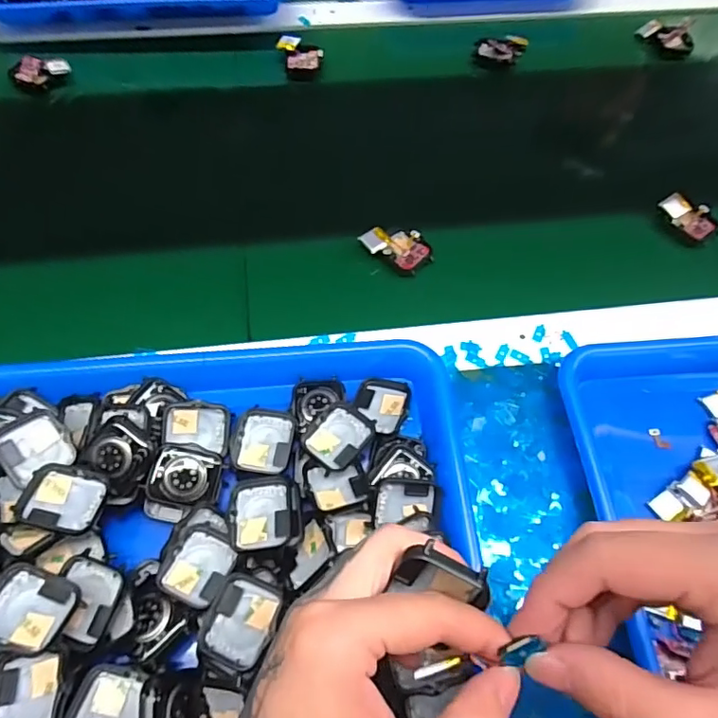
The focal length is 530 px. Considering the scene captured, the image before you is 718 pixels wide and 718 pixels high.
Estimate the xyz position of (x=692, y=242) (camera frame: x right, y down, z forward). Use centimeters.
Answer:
(29.0, -10.1, 45.9)

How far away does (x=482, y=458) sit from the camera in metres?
0.365

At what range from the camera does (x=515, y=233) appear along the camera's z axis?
0.525 metres

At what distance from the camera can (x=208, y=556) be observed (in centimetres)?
31.6

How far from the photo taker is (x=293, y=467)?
1.108 ft

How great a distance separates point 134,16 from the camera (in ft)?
1.767

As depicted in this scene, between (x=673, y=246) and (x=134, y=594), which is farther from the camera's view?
(x=673, y=246)

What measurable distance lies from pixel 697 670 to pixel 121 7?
0.670 meters

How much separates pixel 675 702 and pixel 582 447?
195 mm

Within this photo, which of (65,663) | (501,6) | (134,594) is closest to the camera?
(65,663)

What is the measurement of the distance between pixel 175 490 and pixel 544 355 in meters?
0.278

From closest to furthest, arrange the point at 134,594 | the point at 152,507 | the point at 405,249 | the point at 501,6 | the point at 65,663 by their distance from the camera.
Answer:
the point at 65,663 < the point at 134,594 < the point at 152,507 < the point at 405,249 < the point at 501,6

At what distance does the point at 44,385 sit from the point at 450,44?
525 millimetres

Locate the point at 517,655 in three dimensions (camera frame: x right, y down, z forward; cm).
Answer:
(5.7, 10.7, 19.0)

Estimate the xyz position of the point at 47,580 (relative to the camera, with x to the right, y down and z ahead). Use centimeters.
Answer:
(-16.6, 11.8, 28.2)

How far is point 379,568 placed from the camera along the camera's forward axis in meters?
0.209

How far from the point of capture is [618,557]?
0.578 feet

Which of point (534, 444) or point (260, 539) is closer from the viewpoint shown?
point (260, 539)

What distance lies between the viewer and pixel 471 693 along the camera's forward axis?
0.179 m

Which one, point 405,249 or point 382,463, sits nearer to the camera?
point 382,463

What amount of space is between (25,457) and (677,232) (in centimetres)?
53.0

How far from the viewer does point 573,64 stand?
0.605m

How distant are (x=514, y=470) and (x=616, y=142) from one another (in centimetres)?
103.4
